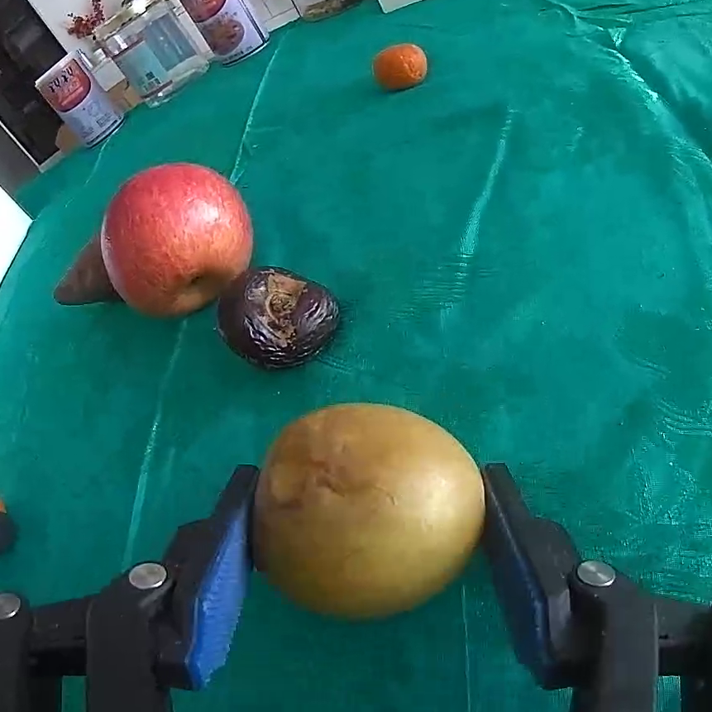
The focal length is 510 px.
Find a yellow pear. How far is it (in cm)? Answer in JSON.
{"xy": [369, 508], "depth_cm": 9.2}
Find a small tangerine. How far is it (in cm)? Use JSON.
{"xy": [400, 66], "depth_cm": 26.3}
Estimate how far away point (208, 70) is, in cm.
50.9
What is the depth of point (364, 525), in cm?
9.1
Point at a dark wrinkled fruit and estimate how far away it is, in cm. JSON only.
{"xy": [279, 316], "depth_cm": 16.8}
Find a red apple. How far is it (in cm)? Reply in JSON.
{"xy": [176, 240], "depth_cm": 18.1}
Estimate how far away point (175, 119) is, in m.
0.434
